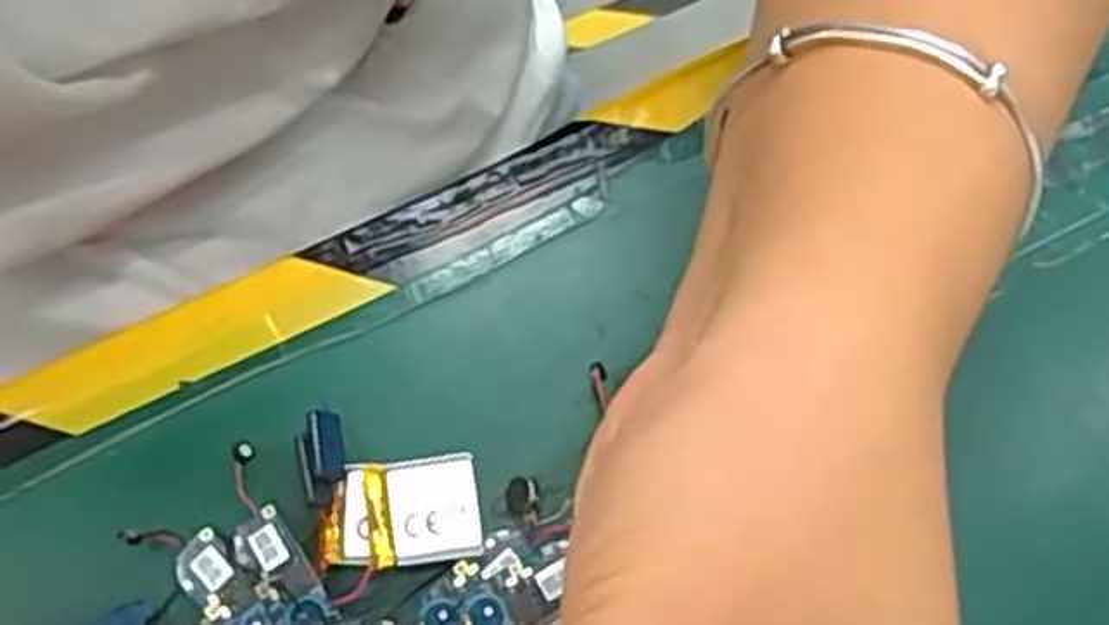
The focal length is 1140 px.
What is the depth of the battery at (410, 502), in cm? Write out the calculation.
Endpoints: (318, 535), (481, 518)
Real size: about 3.4 cm
Apparent size = sqrt((481 - 318)^2 + (535 - 518)^2) = 164 px
Depth = focal length * real size / apparent size = 1140 * 3.4 / 164 = 23.6 cm
